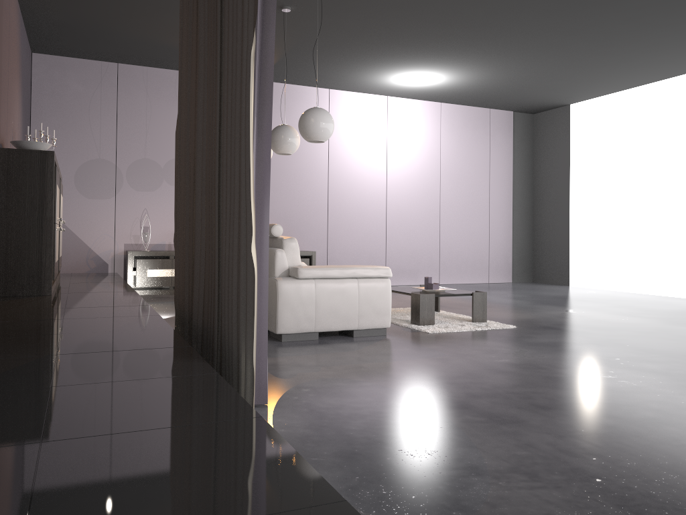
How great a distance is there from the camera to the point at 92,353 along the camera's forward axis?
2.28 meters

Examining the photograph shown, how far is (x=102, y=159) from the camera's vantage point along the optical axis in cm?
768

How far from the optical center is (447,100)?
381 inches

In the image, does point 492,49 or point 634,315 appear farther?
point 492,49

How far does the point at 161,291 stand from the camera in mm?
7567

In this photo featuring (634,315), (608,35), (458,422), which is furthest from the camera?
(608,35)

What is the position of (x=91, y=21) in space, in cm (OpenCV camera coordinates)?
(-265, -218, 625)

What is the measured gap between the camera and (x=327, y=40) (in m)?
6.78

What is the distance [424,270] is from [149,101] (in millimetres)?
4887

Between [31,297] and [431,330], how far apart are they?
9.90ft

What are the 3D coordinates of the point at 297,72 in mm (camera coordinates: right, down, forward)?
(-619, -2124, 8118)

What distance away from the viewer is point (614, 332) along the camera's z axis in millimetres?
4900

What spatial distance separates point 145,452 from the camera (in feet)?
4.08

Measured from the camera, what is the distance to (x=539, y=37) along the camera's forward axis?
6.58 meters

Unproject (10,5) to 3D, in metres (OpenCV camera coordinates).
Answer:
(-2.88, -1.93, 5.13)

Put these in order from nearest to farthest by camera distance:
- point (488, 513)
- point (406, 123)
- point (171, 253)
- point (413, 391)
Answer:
point (488, 513)
point (413, 391)
point (171, 253)
point (406, 123)

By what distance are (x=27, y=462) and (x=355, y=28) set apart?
586 cm

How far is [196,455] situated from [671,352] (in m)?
3.81

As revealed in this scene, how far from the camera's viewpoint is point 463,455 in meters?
2.07

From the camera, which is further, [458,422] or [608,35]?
[608,35]

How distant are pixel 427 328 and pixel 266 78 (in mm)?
2949

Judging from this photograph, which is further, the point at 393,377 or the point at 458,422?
the point at 393,377

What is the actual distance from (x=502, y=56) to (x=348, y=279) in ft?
13.9
